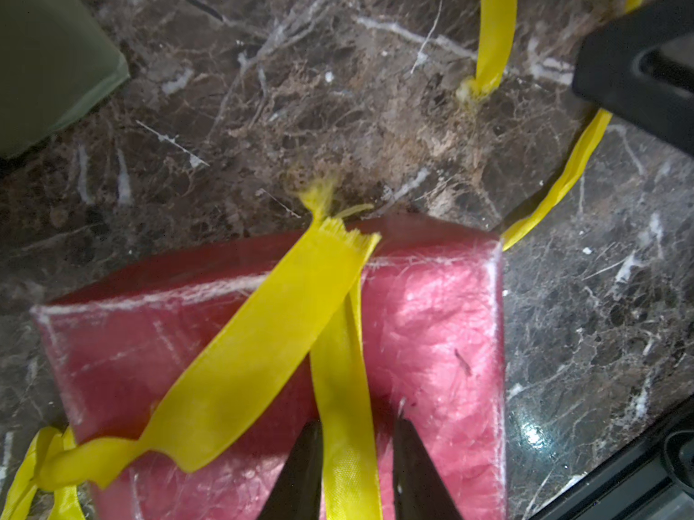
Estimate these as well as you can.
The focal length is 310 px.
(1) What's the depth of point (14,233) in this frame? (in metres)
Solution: I'd say 0.145 metres.
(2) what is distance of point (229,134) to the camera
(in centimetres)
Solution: Somewhere near 14.7 centimetres.
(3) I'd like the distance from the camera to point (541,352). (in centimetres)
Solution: Looks like 18.3 centimetres.
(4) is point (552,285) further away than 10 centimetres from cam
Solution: Yes
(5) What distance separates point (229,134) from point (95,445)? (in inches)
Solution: The distance is about 4.8 inches.
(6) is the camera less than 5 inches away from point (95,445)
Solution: Yes
